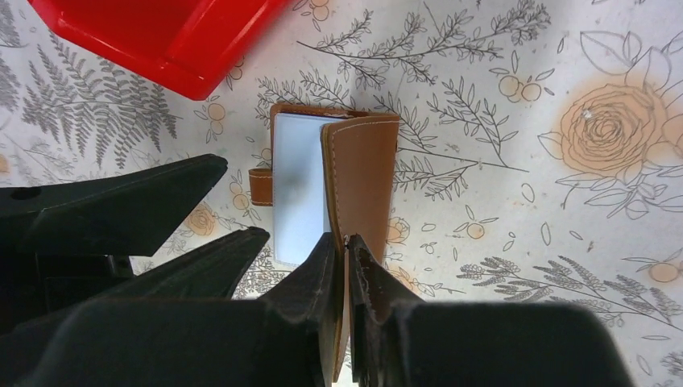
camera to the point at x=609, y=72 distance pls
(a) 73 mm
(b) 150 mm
(b)
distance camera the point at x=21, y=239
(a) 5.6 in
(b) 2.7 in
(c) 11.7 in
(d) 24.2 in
(a)
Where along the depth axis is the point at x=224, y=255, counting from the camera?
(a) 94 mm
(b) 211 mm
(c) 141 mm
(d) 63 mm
(c)
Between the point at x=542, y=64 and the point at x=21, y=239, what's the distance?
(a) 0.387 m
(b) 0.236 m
(b)
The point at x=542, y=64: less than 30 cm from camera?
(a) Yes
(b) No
(a)
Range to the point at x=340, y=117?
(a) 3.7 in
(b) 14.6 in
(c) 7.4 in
(c)
